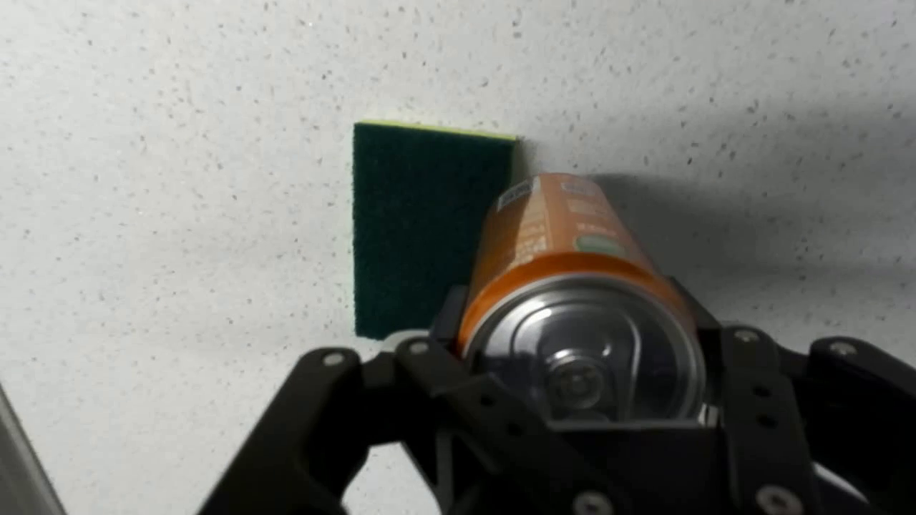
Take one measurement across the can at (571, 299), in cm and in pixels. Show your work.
Real span ≈ 5.1 cm
Endpoints: (469, 299), (682, 299)
Span in the image = 682 - 469 = 213 px
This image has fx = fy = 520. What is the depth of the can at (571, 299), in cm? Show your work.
Distance = focal length × real span / span in the image = 520 × 5.1 / 213 = 12.5 cm
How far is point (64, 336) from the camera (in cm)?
32.0
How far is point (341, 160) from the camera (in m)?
0.245
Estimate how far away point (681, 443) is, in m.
0.093
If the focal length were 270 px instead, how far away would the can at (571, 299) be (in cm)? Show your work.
Distance = focal length × real span / span in the image = 270 × 5.1 / 213 = 6.5 cm
